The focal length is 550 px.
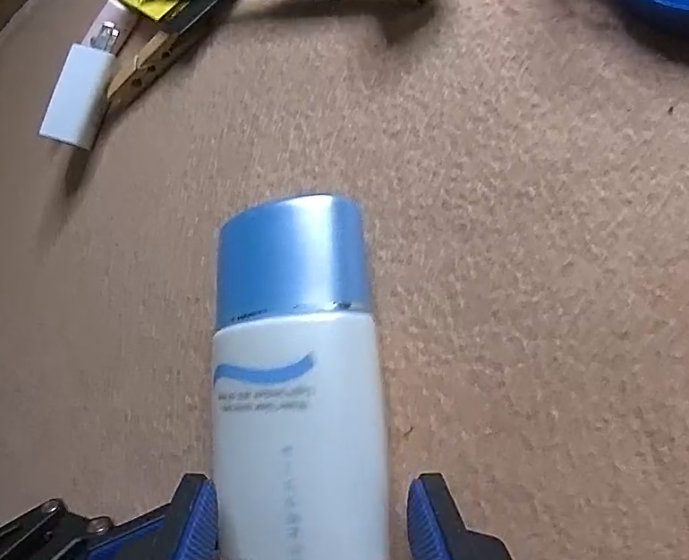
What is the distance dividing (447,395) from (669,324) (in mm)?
54

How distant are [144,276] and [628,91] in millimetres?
176

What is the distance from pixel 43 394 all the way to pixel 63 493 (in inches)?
2.07

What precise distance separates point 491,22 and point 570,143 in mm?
44

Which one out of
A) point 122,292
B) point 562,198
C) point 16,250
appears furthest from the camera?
point 16,250

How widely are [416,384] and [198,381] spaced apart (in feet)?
0.261

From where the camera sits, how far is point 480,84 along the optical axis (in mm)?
137

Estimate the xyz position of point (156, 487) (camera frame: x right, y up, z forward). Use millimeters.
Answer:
(-67, -73, 180)

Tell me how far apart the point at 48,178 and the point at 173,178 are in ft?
0.430

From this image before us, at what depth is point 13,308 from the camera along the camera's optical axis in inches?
11.16

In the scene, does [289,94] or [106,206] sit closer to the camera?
[289,94]

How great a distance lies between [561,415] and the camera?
110 mm

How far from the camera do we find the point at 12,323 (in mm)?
282

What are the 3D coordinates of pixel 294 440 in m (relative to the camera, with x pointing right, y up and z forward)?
(-0.011, -0.034, 0.115)

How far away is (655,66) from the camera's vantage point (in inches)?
4.35

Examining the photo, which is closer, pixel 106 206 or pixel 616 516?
pixel 616 516

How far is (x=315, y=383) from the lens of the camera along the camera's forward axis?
0.118 m

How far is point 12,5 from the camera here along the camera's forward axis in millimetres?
450

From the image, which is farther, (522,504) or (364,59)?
(364,59)

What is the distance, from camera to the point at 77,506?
21.0 centimetres

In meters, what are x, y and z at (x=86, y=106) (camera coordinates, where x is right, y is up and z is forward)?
(-0.117, 0.083, 0.227)

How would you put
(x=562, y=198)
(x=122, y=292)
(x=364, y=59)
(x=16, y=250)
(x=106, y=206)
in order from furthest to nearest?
(x=16, y=250) → (x=106, y=206) → (x=122, y=292) → (x=364, y=59) → (x=562, y=198)

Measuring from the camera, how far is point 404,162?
0.146m
